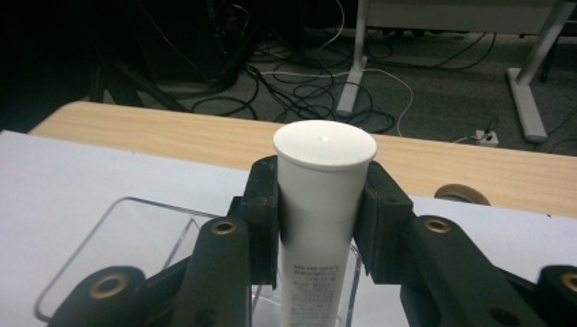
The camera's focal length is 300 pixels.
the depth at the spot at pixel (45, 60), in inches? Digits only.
43.2
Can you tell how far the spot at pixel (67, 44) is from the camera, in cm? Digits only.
117.0
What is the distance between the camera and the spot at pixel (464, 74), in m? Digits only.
1.489
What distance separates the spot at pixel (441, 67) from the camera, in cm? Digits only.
154.3
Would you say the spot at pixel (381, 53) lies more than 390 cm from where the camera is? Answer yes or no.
no
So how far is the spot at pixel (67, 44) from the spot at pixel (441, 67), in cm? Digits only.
172.6
